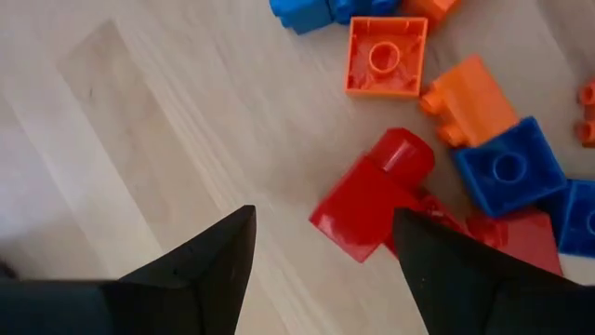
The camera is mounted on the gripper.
After rotating the image 360 degrees, does the red block at pixel column 517, row 234 appear to the left of the orange block at pixel column 387, row 38?
Answer: no
Say someone nudges the orange block at pixel column 387, row 38 straight toward the middle of the picture. Would it slide left or right?
Answer: left
Picture a shutter sliding up over the image from the bottom. Which gets covered first: the blue block at pixel column 511, row 171 or the orange block at pixel column 387, row 38?
Answer: the blue block
To bring the red block at pixel column 517, row 234 and the gripper together by moving only the gripper, which way should it go in the camera view: left or right?
Answer: right
